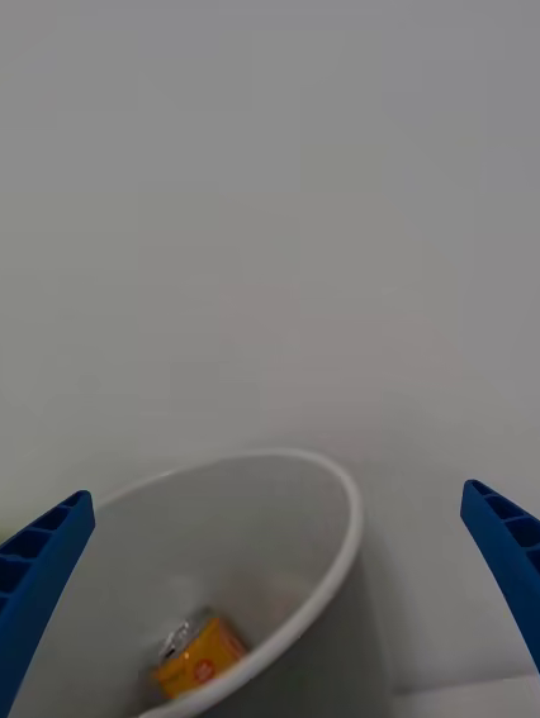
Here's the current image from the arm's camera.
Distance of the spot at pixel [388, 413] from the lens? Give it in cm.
32.3 centimeters
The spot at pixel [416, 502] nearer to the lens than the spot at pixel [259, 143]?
no
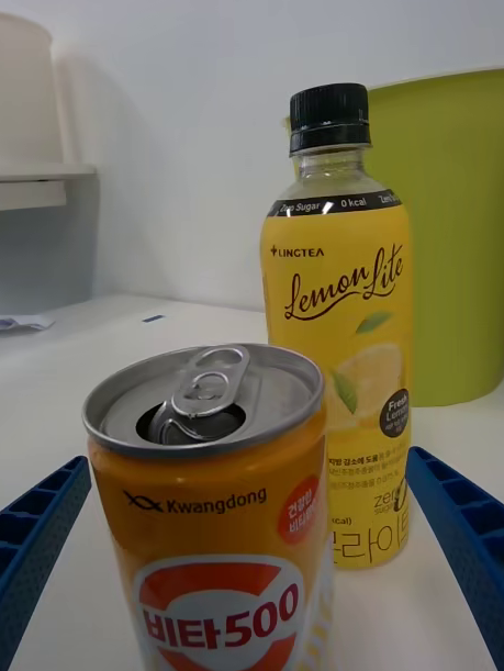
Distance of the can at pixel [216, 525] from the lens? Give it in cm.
7.4 centimeters
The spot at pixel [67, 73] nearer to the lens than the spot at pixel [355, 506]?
no
